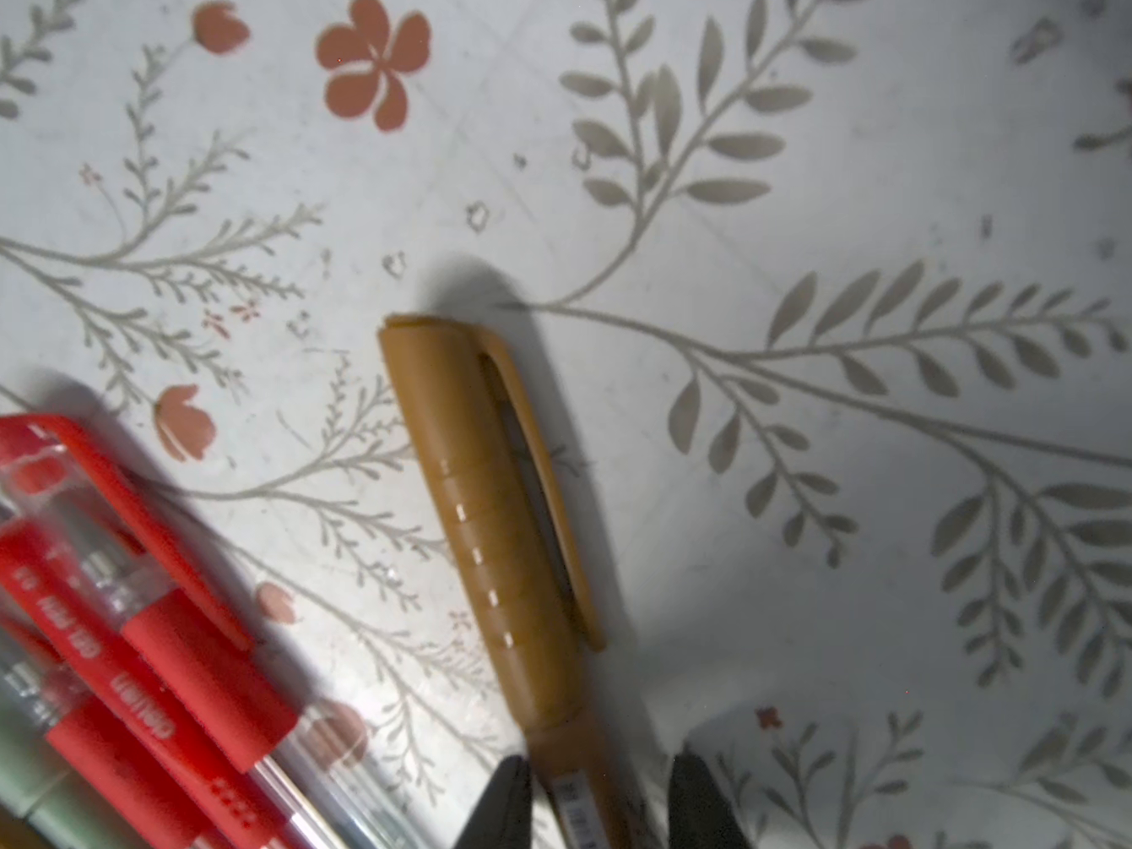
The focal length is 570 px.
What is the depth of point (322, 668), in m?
0.098
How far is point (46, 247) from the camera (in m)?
0.090
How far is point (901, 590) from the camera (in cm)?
8.6
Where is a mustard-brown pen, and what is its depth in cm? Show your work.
Pixel: (496, 515)
Edge pixels: (491, 665), (601, 626)
Span in the image = sqrt((601 - 491)**2 + (665 - 626)**2) = 117 px
Physical span ~ 1.8 cm
Depth = focal length * physical span / span in the image = 570 * 1.8 / 117 = 8.8 cm
